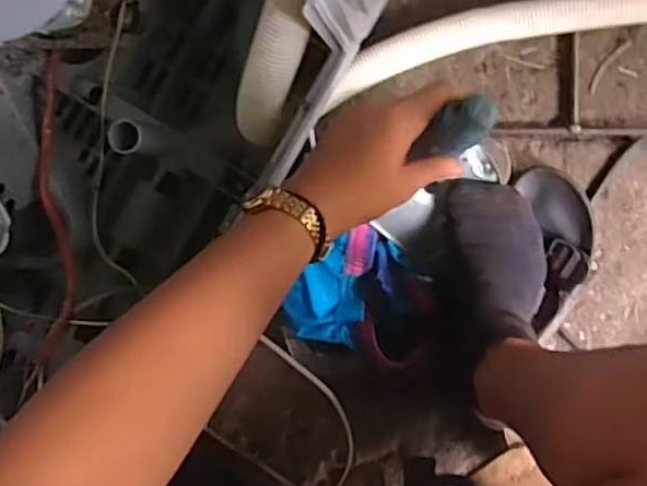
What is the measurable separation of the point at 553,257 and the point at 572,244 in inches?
0.86

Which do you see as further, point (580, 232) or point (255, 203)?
point (580, 232)

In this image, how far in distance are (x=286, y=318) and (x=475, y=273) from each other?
20.9 centimetres

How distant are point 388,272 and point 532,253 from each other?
143 mm

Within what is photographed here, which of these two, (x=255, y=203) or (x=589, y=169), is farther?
(x=589, y=169)

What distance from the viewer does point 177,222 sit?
62.7cm

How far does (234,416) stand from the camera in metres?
0.719

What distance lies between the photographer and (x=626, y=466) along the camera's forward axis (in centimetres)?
25.3

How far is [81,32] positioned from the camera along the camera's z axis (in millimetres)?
588

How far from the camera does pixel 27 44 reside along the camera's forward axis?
1.982 ft

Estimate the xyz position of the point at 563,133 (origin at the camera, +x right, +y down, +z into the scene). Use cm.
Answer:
(24.3, -11.1, 64.0)

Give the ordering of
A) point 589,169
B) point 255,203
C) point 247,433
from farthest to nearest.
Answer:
point 247,433
point 589,169
point 255,203

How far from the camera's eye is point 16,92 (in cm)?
61.2

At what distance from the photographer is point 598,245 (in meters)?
0.642

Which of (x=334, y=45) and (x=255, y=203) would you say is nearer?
(x=255, y=203)

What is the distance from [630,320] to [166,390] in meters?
0.500

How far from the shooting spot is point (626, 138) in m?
0.623

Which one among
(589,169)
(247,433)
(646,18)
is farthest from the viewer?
(247,433)

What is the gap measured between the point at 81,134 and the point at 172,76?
0.113m

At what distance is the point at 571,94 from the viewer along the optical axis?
0.626 metres

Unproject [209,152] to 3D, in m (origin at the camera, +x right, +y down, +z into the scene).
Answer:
(-0.104, -0.084, 0.596)

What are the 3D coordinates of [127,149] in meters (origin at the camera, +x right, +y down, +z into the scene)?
(-0.163, -0.080, 0.545)

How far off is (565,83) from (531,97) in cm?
3.5
